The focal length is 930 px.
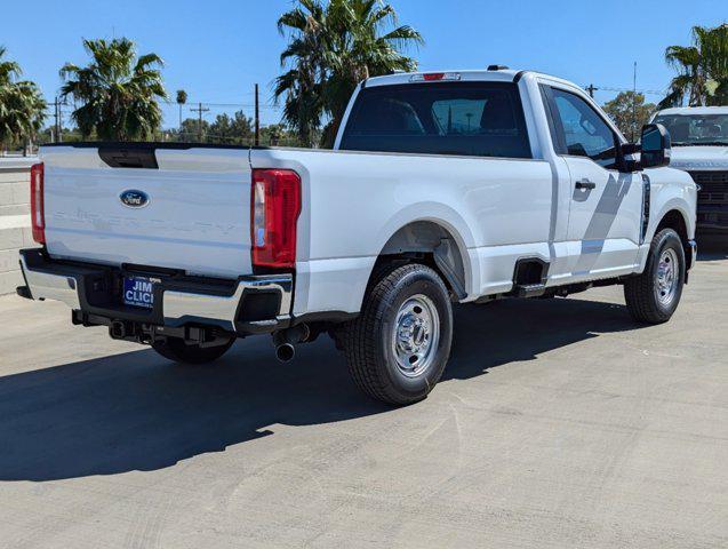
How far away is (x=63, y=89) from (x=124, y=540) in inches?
1303

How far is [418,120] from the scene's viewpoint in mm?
7230

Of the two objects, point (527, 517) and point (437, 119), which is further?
point (437, 119)

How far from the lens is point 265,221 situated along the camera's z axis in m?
4.64

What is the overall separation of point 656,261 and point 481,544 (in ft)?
16.4

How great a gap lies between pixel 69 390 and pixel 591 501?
11.7 feet

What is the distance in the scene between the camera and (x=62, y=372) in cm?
663

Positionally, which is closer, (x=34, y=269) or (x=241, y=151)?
(x=241, y=151)

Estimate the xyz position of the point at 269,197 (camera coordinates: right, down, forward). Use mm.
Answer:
(-471, -383, 4621)

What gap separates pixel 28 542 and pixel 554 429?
2.87m

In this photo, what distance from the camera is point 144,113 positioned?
34281mm

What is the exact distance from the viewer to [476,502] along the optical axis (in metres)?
4.18

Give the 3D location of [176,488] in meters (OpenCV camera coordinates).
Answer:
(-0.88, 1.00, 4.36)

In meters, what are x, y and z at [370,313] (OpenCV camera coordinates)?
(0.04, 0.23, 5.32)

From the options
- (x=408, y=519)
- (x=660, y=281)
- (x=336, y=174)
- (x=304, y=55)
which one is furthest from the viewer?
(x=304, y=55)

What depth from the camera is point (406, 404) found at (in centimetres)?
568

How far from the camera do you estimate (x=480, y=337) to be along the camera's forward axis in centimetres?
785

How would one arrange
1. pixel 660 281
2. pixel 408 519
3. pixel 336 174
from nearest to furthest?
pixel 408 519
pixel 336 174
pixel 660 281

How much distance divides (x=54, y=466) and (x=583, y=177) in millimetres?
4265

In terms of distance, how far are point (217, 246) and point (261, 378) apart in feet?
6.13

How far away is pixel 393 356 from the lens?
17.9ft

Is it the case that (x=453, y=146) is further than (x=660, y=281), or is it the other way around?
(x=660, y=281)

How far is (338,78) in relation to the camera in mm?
24453
